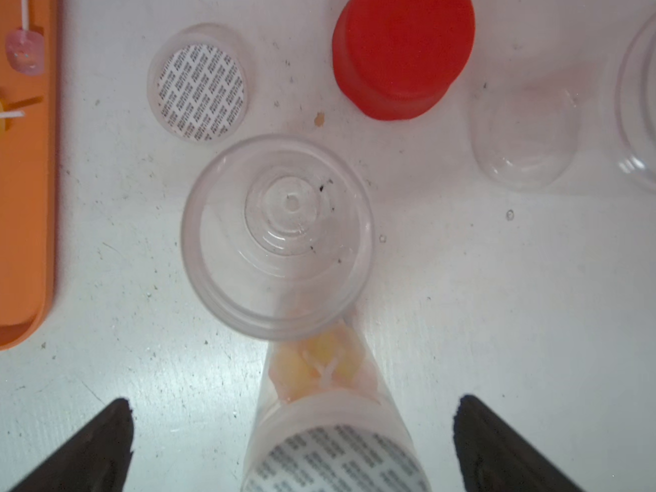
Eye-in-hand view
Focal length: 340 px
- Is the capped jar at (334,471) left or right of the gripper, and by how much? Reply in plain English.
- The arm's lateral step to align the jaws with the capped jar at (334,471) is 10mm right.
